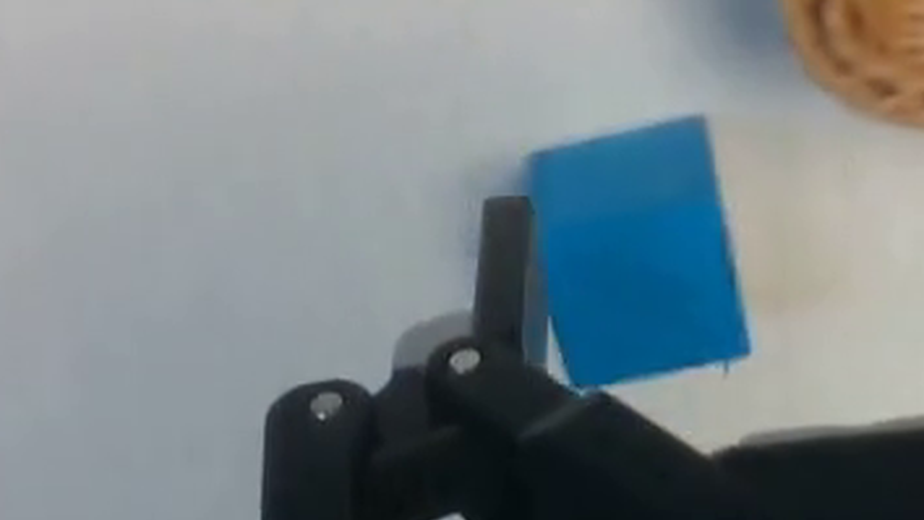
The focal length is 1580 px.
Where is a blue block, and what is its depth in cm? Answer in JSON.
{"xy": [632, 233], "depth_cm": 38.8}
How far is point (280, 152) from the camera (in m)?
0.429
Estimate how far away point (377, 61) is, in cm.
41.6
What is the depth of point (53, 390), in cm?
46.8
